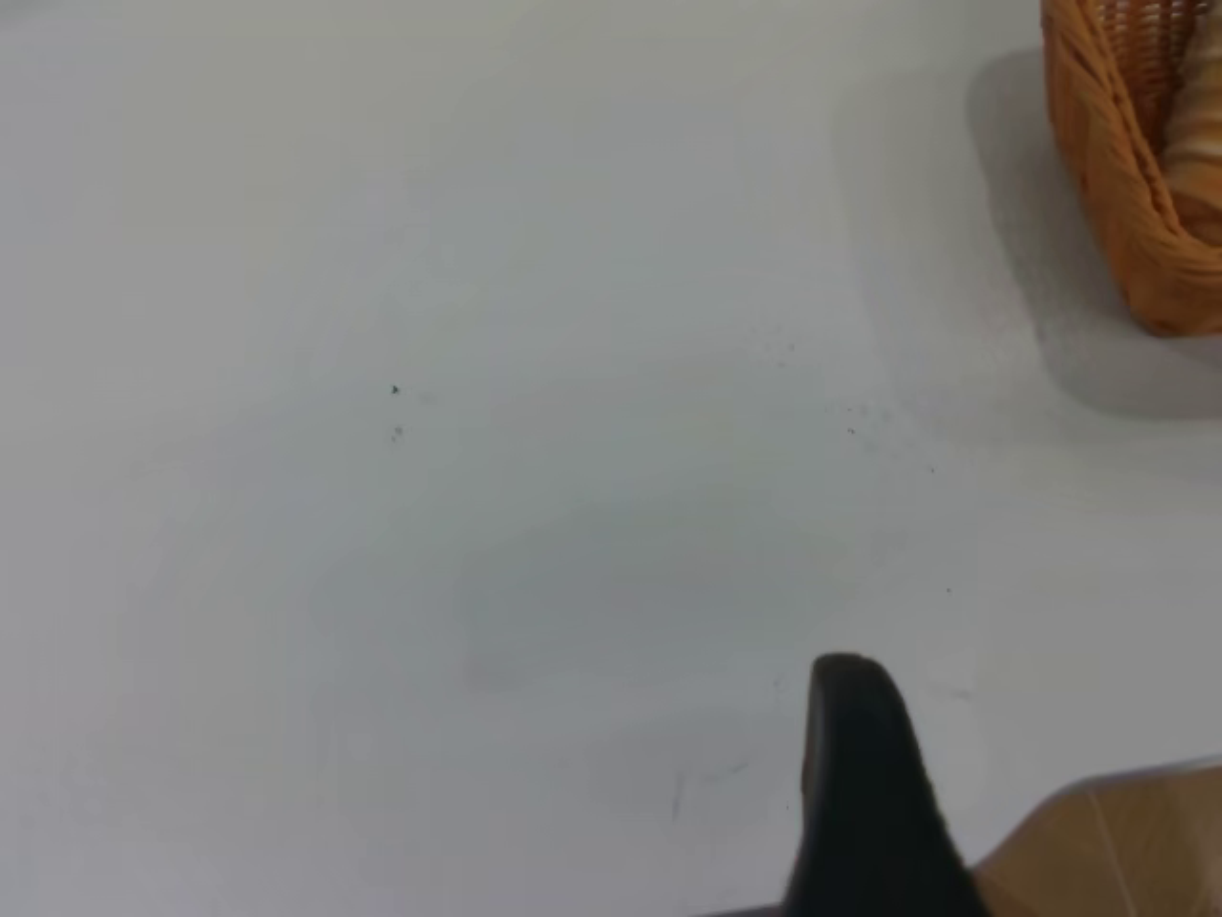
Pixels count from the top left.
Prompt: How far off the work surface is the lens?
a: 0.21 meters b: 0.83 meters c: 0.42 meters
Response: c

